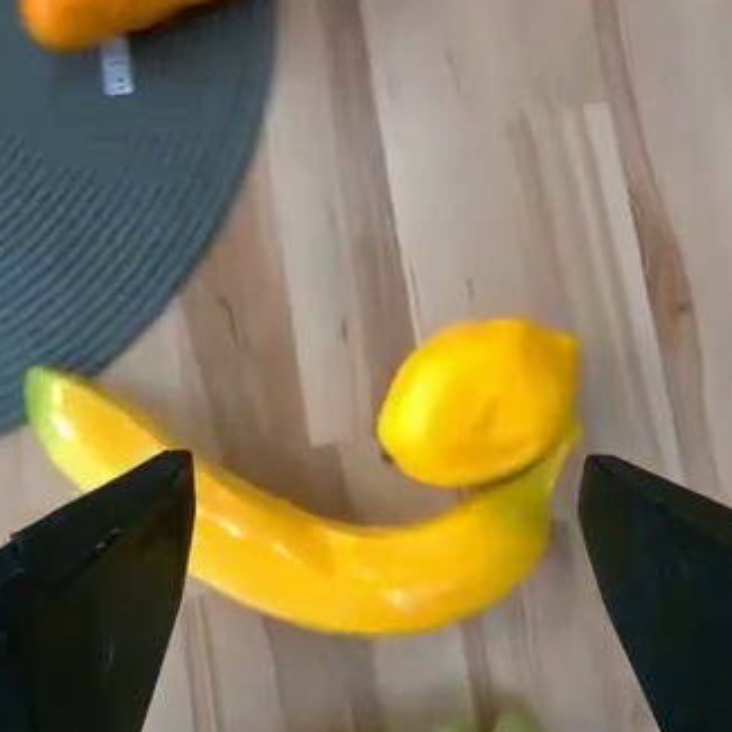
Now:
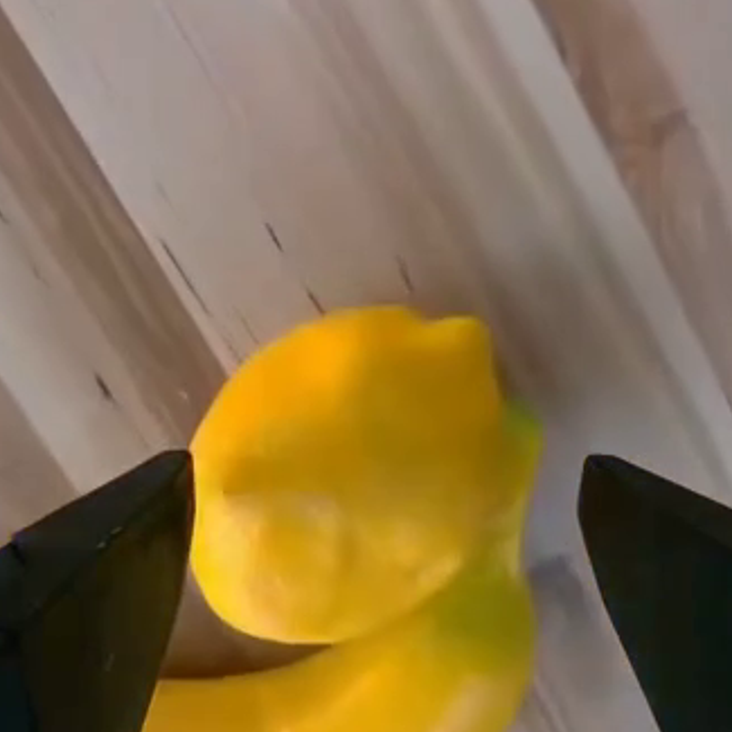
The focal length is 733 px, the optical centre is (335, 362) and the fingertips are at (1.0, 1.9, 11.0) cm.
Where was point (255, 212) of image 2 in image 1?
[464, 270]
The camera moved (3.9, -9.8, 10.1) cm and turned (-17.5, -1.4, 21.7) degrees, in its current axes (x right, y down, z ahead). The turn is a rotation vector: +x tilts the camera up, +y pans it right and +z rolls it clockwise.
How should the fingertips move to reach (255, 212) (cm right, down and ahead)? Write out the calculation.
In image 1: (464, 270)
Lens distortion: small
Corrected for the turn = (464, 270) rotated by (17.5, 1.4, -21.7) degrees = (403, -21)
Disparity in y = -21 - 212 = -233 px
Pixels from centre = -21 - 362 = -383 px
Depth = (focal length * move down - pixels from centre * move ahead) / disparity = (733 * (-9.8) - (-383) * 10.1) / (-233) = (-7183.4 - (-3868.3)) / (-233) = -3315.1 / (-233) = 14.2 cm
Right of the camera = (x - centre x) * depth / focal length = (255 - 335) * 14.2 / 733 = -1.5 cm
Down from the camera = (y - centre y) * depth / focal length = (212 - 362) * 14.2 / 733 = -2.9 cm
From the fingertips = (right, down, depth) - fingertips = (-1.5, -2.9, 14.2) - (1.0, 1.9, 11.0) = (-2.5, -4.8, 3.2) cm
Would the fingertips close on that exact spot? no
